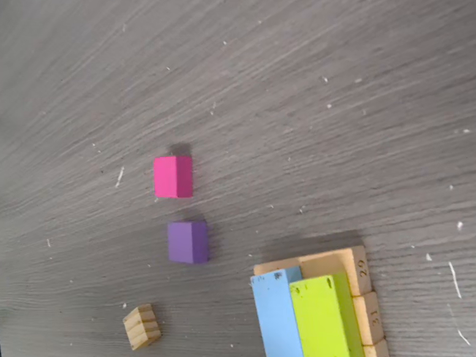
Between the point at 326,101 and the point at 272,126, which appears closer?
the point at 326,101

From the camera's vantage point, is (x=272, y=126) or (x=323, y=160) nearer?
(x=323, y=160)

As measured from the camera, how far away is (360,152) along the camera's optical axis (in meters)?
0.226

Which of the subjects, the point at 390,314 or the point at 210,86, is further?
the point at 210,86

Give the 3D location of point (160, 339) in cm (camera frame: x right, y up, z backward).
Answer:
(-6.8, -13.5, -36.3)

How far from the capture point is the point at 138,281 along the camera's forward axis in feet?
1.276

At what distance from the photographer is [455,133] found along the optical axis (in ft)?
0.622

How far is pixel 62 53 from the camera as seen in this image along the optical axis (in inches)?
19.32

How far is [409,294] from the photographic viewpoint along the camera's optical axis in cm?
20.2

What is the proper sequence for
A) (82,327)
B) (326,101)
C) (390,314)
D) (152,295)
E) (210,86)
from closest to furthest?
1. (390,314)
2. (326,101)
3. (210,86)
4. (152,295)
5. (82,327)

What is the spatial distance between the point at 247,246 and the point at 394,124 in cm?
12.8

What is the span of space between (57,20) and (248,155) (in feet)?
1.046

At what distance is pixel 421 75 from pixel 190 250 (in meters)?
0.192

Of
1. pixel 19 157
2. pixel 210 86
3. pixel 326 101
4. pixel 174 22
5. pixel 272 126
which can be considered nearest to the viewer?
pixel 326 101

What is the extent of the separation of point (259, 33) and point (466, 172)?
0.517ft

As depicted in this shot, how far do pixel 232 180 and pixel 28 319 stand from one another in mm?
450

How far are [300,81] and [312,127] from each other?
0.028 meters

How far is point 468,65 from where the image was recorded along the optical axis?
0.187m

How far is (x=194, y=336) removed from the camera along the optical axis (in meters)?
0.331

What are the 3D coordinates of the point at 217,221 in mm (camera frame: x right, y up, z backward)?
(-14, -32, -310)

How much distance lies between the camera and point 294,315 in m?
0.220

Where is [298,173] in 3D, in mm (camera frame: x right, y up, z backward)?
(39, 1, -256)

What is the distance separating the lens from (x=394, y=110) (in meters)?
0.212
